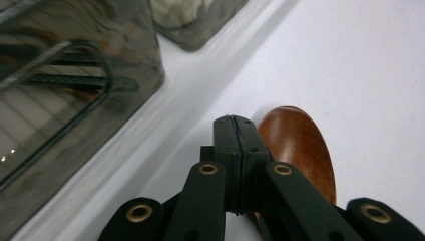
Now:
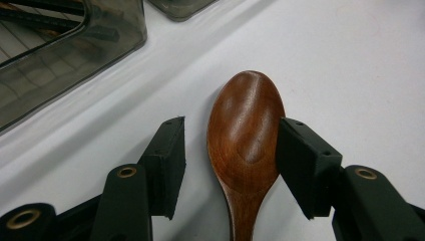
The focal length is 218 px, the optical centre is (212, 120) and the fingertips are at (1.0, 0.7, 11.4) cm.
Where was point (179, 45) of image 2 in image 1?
[200, 79]
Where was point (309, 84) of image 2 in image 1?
[343, 104]
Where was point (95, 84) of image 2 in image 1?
[121, 139]
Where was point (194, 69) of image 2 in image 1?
[220, 105]
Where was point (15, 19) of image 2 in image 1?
[37, 83]
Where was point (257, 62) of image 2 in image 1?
[284, 87]
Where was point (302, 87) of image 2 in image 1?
[337, 109]
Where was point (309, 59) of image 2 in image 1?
[339, 74]
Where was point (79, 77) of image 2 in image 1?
[105, 135]
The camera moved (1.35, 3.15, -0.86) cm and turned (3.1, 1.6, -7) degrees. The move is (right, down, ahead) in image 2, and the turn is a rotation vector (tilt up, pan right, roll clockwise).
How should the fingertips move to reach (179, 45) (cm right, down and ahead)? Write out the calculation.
In image 1: (200, 79)
Lens distortion: small
With the camera's turn undone = (200, 79) rotated by (-3.1, -1.6, 7) degrees = (198, 90)
Parallax in y = 90 − 45 = 45 px
Pixels from centre = 90 − 120 = -30 px
Depth = (focal length × move down − pixels from centre × move ahead) / parallax = (218 × 3.15 − (-30) × (-0.86)) / 45 = (686.7 − 25.8) / 45 = 660.9 / 45 = 14.7 cm
Right of the camera = (x − centre x) × depth / focal length = (179 − 212) × 14.7 / 218 = -2.2 cm
Down from the camera = (y − centre y) × depth / focal length = (45 − 120) × 14.7 / 218 = -5.1 cm
Offset = (right, down, depth) − fingertips = (-2.2, -5.1, 14.7) − (1.0, 0.7, 11.4) = (-3.2, -5.8, 3.3) cm
Would closing now pinch that exact spot? no
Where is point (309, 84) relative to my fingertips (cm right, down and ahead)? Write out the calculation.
In image 1: (343, 104)
Lens distortion: small
With the camera's turn undone = (343, 104) rotated by (-3.1, -1.6, 7) degrees = (335, 131)
Parallax in y = 131 − 84 = 47 px
Pixels from centre = 131 − 120 = 11 px
Depth = (focal length × move down − pixels from centre × move ahead) / parallax = (218 × 3.15 − 11 × (-0.86)) / 47 = (686.7 − (-9.46)) / 47 = 696.16 / 47 = 14.8 cm
Right of the camera = (x − centre x) × depth / focal length = (309 − 212) × 14.8 / 218 = 6.6 cm
Down from the camera = (y − centre y) × depth / focal length = (84 − 120) × 14.8 / 218 = -2.4 cm
Offset = (right, down, depth) − fingertips = (6.6, -2.4, 14.8) − (1.0, 0.7, 11.4) = (5.6, -3.1, 3.4) cm
Would closing now pinch that exact spot? no
